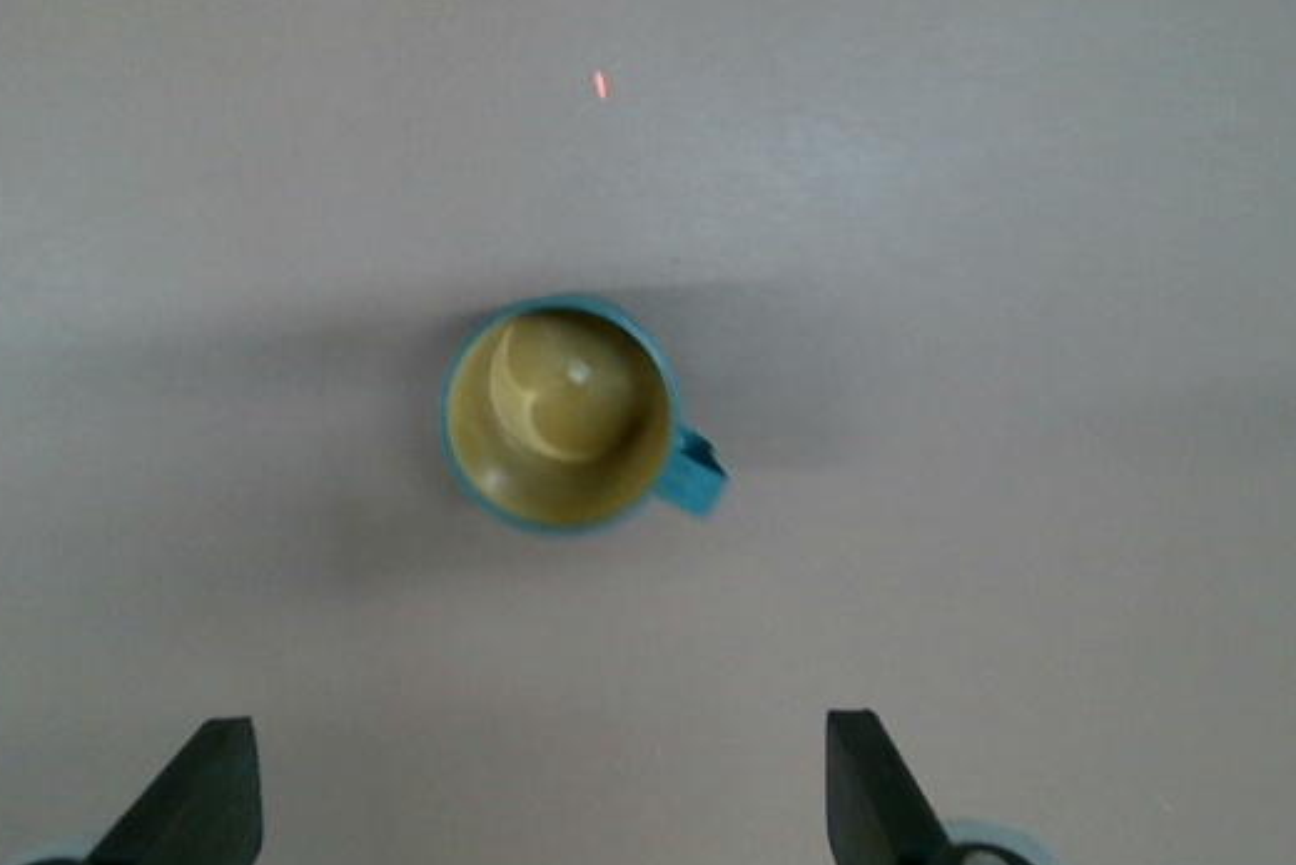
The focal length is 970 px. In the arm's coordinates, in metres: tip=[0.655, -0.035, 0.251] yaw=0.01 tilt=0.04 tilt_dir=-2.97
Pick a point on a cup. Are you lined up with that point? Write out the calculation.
Cup: pixel (564, 432)
Spot straight below the gripper: (600, 445)
Offset right in the picture ≈ -0.016 m
Offset up in the picture ≈ 0.006 m
Picture right, in the arm's axes = (cos(yaw), sin(yaw)) = (cos(0.01), sin(0.01)) = (1.000, 0.010)
Picture up, in the arm's axes = (-sin(yaw), cos(yaw)) = (-0.010, 1.000)
Move = offset right · picture right + offset up · picture up = -0.016 · (1.000, 0.010) + 0.006 · (-0.010, 1.000) = (-0.016, 0.006) m
New position = tip + move = (0.655, -0.035) + (-0.016, 0.006) = (0.639, -0.029) m
Distance to move = √((-0.016)² + 0.006²) = 0.017 m
Lined up (within 0.02 m)? 0.017 < 0.02, so yes
